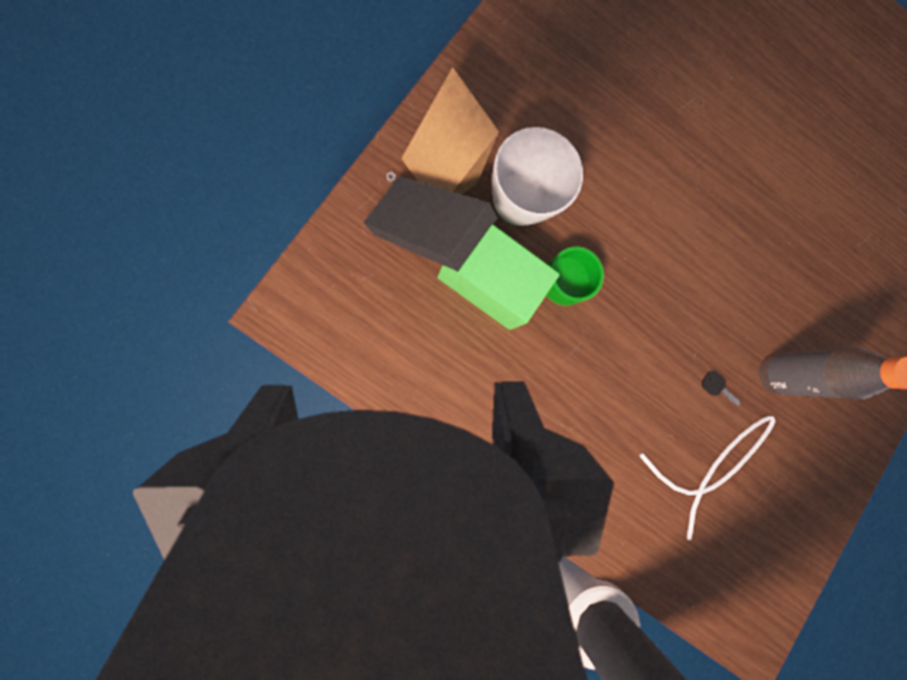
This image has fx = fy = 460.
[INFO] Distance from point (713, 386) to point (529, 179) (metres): 0.34
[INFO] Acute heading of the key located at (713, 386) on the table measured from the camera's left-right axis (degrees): 40
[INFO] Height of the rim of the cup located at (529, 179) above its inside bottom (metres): 0.08
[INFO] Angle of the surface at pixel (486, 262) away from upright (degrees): 90
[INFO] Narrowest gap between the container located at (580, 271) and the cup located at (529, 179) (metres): 0.04
